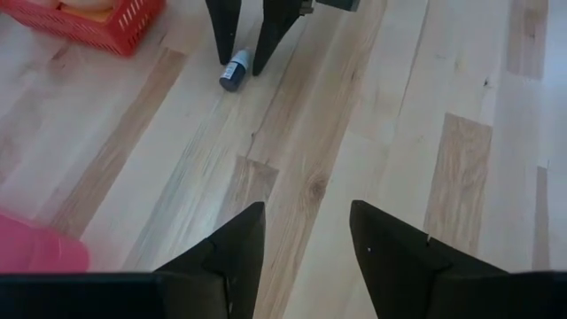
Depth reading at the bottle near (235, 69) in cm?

I'd estimate 27.5 cm.

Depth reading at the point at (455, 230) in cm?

I'd estimate 24.3 cm.

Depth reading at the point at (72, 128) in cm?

I'd estimate 26.7 cm.

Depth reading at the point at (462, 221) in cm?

I'd estimate 24.6 cm.

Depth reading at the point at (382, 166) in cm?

I'd estimate 26.2 cm.

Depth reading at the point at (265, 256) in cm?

I'd estimate 23.2 cm.

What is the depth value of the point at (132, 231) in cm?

23.6 cm or so.

